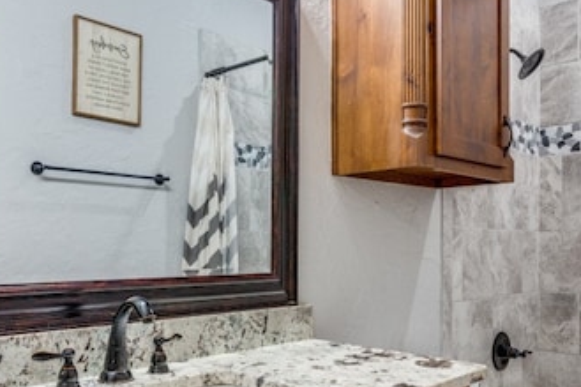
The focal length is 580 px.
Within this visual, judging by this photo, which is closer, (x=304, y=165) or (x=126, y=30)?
(x=126, y=30)

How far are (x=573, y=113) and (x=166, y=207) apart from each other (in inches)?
80.8

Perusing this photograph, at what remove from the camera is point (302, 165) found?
1.64 m

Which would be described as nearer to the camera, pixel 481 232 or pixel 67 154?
pixel 67 154

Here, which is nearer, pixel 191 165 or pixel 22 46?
pixel 22 46

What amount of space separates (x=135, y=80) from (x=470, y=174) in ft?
3.20

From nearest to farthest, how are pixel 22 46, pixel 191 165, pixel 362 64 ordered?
pixel 22 46
pixel 191 165
pixel 362 64

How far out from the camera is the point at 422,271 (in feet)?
6.70

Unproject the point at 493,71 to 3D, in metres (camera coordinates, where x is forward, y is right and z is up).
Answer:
(1.82, 0.62, 0.37)

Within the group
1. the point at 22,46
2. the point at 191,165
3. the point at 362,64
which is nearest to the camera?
the point at 22,46

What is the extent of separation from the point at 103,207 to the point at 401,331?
1127 millimetres

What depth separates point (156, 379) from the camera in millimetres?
1123

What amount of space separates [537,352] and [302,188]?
65.6 inches

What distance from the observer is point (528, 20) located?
107 inches

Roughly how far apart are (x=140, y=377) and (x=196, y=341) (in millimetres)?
203

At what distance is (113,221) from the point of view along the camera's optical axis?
4.07ft

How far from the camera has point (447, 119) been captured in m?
1.61

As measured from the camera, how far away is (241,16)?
1.54 m

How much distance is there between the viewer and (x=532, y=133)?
2679mm

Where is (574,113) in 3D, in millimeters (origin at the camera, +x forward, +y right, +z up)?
(2638, 1262, 346)

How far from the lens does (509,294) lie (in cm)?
250

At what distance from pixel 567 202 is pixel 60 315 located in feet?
7.47

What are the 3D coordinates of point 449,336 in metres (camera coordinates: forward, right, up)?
(2.13, 0.59, -0.53)
